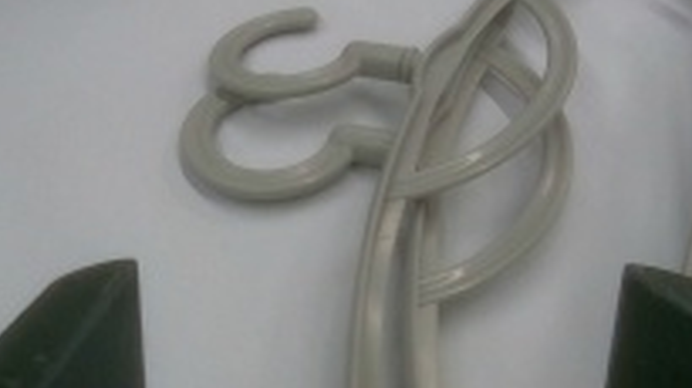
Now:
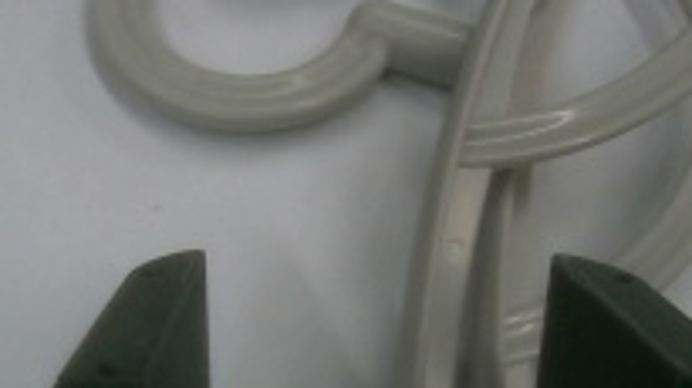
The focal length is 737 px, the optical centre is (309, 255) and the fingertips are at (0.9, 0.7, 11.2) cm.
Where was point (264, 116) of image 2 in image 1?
[281, 190]
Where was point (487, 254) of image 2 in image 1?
[406, 247]
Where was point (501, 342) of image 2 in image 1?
[415, 295]
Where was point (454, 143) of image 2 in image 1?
[381, 189]
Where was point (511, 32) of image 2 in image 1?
[417, 130]
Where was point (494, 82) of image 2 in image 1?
[407, 156]
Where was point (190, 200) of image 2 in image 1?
[238, 242]
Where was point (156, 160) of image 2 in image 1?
[219, 221]
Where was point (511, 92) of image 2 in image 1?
[418, 161]
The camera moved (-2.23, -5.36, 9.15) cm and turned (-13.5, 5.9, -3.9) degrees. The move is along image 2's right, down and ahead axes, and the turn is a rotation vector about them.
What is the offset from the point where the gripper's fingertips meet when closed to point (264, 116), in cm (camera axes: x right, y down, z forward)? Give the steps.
Same point in image 1: (281, 190)
Lens distortion: small
Without the rotation = (281, 190) rotated by (13.5, -5.9, 3.9) degrees = (212, 2)
Parallax in y = 2 - 116 = -114 px
Pixels from centre = 2 - 255 = -253 px
Depth = (focal length * move down - pixels from centre * move ahead) / parallax = (737 * (-5.36) - (-253) * 9.15) / (-114) = (-3950.32 - (-2314.95)) / (-114) = -1635.37 / (-114) = 14.3 cm
Right of the camera = (x - centre x) * depth / focal length = (264 - 309) * 14.3 / 737 = -0.9 cm
Down from the camera = (y - centre y) * depth / focal length = (116 - 255) * 14.3 / 737 = -2.7 cm
Offset = (right, down, depth) - fingertips = (-0.9, -2.7, 14.3) - (0.9, 0.7, 11.2) = (-1.8, -3.4, 3.1) cm
Between the fingers? no
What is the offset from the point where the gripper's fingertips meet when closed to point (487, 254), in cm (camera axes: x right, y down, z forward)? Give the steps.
Same point in image 1: (406, 247)
Lens distortion: small
Without the rotation = (406, 247) rotated by (13.5, -5.9, 3.9) degrees = (337, 75)
Parallax in y = 75 - 254 = -179 px
Pixels from centre = 75 - 255 = -180 px
Depth = (focal length * move down - pixels from centre * move ahead) / parallax = (737 * (-5.36) - (-180) * 9.15) / (-179) = (-3950.32 - (-1647)) / (-179) = -2303.32 / (-179) = 12.9 cm
Right of the camera = (x - centre x) * depth / focal length = (487 - 309) * 12.9 / 737 = 3.1 cm
Down from the camera = (y - centre y) * depth / focal length = (254 - 255) * 12.9 / 737 = 0.0 cm
Offset = (right, down, depth) - fingertips = (3.1, 0.0, 12.9) - (0.9, 0.7, 11.2) = (2.2, -0.7, 1.7) cm
Between the fingers? no
